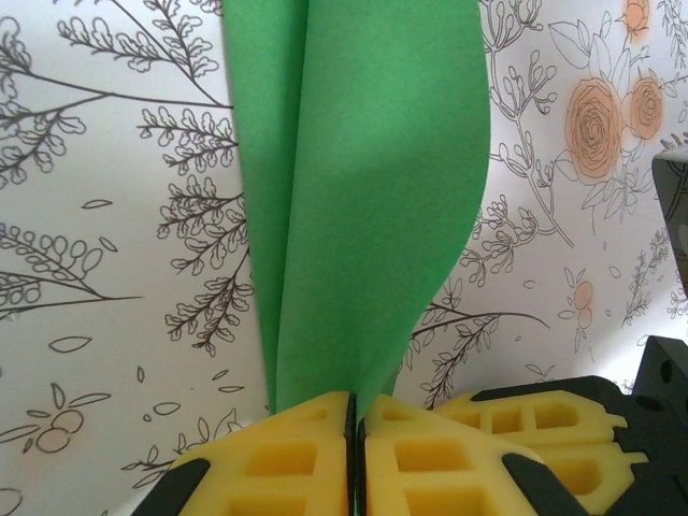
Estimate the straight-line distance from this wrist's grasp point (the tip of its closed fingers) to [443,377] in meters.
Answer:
0.05

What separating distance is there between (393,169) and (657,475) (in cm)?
8.0

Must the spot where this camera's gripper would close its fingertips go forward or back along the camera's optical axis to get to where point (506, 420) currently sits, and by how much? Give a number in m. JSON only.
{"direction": "forward", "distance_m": 0.018}

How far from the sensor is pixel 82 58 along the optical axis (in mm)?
77

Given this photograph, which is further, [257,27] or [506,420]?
[506,420]

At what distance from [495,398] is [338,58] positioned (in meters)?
0.10

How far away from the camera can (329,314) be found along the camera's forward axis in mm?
86

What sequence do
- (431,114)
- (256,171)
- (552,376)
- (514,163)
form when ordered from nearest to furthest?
(431,114) < (256,171) < (514,163) < (552,376)

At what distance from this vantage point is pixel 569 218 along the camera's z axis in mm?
159

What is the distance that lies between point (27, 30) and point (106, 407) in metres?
0.07

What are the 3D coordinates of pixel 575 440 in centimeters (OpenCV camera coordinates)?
(5.3, 4.2, 9.6)

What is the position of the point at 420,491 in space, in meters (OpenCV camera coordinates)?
(0.010, 0.032, 0.057)

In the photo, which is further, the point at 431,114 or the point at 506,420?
the point at 506,420

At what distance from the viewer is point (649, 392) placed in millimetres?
122

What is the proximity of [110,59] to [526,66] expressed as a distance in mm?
124

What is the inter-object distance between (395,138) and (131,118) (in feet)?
0.17

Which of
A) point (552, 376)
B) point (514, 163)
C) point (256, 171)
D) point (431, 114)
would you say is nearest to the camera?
point (431, 114)

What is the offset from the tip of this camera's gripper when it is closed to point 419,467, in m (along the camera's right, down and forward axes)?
(0.011, 0.001, -0.022)

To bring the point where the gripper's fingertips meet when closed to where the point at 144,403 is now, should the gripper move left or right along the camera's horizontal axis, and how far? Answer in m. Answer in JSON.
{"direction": "left", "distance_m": 0.045}

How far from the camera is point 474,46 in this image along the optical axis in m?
0.07

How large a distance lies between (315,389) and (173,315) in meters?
0.04

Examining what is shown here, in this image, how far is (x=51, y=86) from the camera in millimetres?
75

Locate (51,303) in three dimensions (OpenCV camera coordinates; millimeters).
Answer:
(-56, 8, 78)

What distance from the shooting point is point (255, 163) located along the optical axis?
0.09 m

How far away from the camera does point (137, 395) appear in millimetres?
87

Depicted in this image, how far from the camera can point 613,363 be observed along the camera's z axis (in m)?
0.18

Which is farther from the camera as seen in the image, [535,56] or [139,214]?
[535,56]
